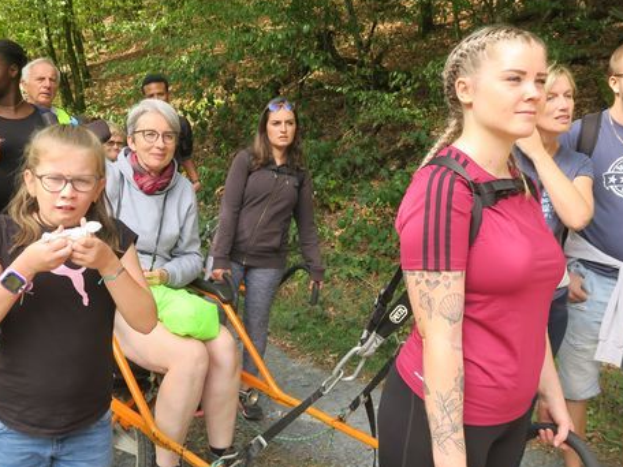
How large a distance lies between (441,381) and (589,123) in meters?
2.19

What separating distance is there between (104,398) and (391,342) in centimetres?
365

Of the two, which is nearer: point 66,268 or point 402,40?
point 66,268

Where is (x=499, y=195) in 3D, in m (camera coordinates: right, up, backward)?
(0.52, 0.11, -1.77)

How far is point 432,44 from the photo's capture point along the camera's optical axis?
9.79 meters

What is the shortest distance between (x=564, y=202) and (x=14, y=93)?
3.22m

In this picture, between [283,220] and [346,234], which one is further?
[346,234]

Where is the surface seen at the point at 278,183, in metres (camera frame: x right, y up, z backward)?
(-0.23, 0.34, -4.27)

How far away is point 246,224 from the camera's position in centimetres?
426

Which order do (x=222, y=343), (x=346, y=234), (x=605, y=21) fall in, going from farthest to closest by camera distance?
(x=605, y=21), (x=346, y=234), (x=222, y=343)

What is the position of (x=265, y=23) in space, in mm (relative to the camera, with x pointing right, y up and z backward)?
(-618, 2836, -8298)

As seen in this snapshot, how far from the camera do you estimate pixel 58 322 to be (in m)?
2.06

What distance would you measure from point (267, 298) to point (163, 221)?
1220 mm

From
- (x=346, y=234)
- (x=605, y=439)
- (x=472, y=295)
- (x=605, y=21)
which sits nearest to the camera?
(x=472, y=295)

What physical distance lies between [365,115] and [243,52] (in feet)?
6.08

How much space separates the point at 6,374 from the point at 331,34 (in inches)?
297

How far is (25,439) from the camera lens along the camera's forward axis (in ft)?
6.79

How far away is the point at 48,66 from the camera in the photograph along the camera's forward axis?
465 cm

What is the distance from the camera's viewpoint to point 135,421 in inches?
117

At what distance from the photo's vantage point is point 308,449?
4037 millimetres

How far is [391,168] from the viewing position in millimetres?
8568

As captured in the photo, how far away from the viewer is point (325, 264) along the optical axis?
24.0ft

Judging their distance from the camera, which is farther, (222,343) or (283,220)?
(283,220)
